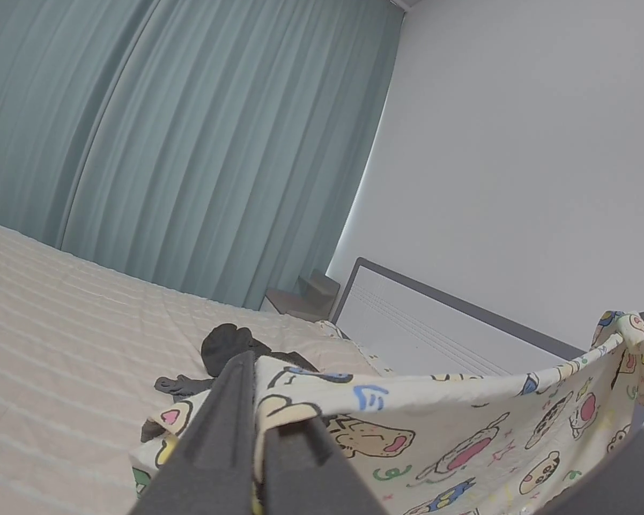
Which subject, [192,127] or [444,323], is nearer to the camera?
[444,323]

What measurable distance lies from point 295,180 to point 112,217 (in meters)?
1.139

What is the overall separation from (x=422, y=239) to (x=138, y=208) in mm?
1514

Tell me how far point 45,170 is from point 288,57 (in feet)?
5.386

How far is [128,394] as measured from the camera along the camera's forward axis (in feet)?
1.725

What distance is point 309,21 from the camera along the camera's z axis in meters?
1.481

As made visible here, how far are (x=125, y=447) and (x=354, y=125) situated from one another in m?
2.015

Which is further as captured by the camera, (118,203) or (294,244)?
(294,244)

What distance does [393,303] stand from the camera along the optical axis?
137.8cm

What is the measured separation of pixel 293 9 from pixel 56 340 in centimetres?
217.5

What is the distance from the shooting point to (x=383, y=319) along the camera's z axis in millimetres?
1395

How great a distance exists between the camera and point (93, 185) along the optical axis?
3.742ft

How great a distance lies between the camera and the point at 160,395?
0.581 metres

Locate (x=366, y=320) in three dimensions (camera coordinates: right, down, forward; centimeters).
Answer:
(23.7, 33.0, 148.9)

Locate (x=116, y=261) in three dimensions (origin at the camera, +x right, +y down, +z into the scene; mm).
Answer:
(-1156, 56, 1304)

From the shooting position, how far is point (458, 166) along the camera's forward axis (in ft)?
4.143

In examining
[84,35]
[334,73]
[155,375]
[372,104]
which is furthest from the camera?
[372,104]

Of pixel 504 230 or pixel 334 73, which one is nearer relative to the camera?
pixel 504 230

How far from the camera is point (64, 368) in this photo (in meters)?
0.459

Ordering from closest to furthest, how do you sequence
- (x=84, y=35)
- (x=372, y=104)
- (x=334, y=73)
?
(x=84, y=35) → (x=334, y=73) → (x=372, y=104)

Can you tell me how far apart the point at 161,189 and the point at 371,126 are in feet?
4.915

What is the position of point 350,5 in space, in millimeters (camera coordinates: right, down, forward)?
(325, -1839, 1590)

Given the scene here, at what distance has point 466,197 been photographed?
1192 millimetres
